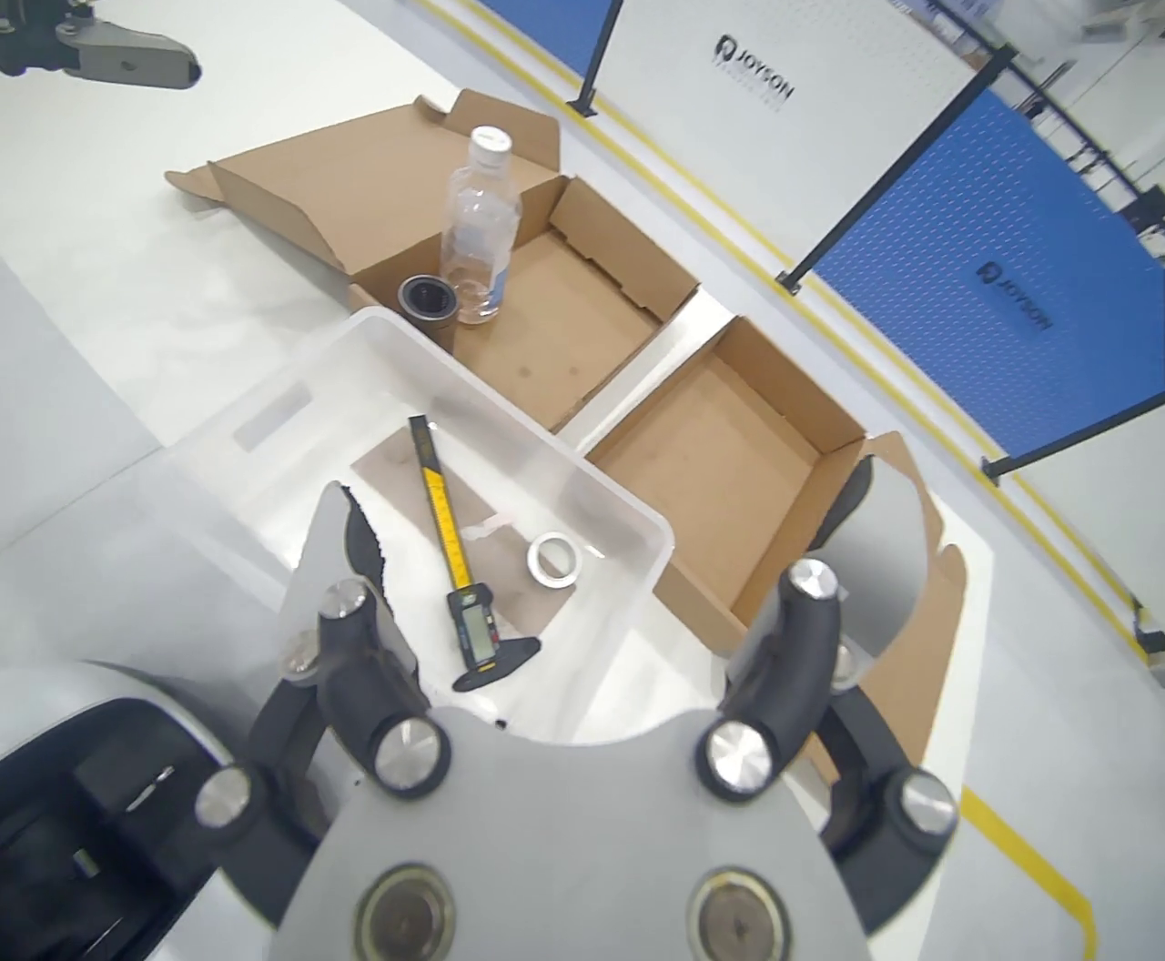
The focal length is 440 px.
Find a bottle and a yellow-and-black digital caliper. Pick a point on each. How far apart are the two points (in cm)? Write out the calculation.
Bottle: pixel (483, 218), depth ≈ 35.3 cm
Yellow-and-black digital caliper: pixel (491, 659), depth ≈ 33.0 cm
Gap in the image plane ≈ 35.1 cm
Depth gap = 35.3 − 33.0 = 2.3 cm
Distance = √(gap in the image plane² + depth gap²) = √(35.1² + 2.3²) = 35.2 cm
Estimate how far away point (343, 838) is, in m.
0.050
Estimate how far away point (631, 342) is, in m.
0.532
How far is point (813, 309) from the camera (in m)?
2.170
